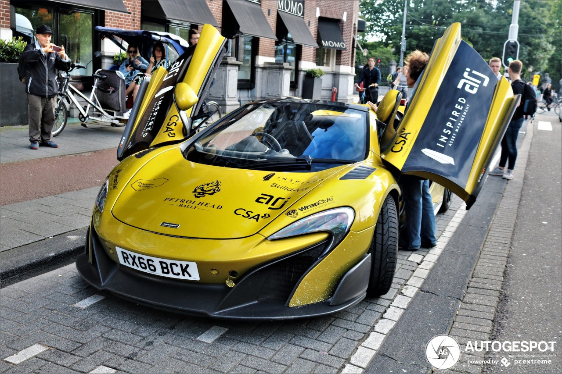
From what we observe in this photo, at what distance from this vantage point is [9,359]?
281cm

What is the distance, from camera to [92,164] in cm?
775

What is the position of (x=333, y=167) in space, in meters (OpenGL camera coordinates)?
(0.38, 0.14, -3.96)

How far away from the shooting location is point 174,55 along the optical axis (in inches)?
574

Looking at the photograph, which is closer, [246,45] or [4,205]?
[4,205]

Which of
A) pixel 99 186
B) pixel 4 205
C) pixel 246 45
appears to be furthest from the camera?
pixel 246 45

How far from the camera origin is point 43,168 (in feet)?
23.5

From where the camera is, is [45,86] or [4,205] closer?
[4,205]

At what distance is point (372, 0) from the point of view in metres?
65.9

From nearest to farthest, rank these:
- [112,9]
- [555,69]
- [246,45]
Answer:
[112,9] → [246,45] → [555,69]

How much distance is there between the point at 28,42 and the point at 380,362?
1088 cm

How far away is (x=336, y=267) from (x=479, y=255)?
2.41m

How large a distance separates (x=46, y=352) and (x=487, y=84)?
381 cm

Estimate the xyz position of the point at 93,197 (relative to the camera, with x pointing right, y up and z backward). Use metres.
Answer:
(-2.02, -0.11, -5.96)

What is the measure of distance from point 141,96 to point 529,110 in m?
6.13

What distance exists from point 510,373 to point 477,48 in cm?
6111

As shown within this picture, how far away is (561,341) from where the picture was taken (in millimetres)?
3455

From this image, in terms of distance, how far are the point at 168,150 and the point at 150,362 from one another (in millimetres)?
1967

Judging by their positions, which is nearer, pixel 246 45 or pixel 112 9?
pixel 112 9

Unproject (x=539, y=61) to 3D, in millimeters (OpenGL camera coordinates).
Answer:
(28742, 13944, -61531)

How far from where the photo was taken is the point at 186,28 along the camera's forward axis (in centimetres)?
1720

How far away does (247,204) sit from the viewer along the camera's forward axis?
3422 millimetres

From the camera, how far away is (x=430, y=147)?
4.39m
